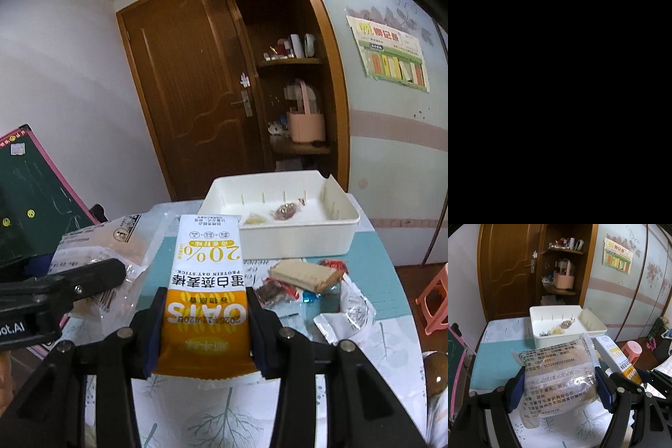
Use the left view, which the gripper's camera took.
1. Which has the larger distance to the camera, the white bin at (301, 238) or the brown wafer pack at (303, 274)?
the white bin
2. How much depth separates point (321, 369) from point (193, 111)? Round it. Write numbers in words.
fifty-three inches
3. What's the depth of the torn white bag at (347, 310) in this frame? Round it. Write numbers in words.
eight inches
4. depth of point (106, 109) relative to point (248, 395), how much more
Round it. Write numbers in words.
thirty-four inches
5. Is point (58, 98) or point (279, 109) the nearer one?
point (58, 98)
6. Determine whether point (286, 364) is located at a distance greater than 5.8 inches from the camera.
no
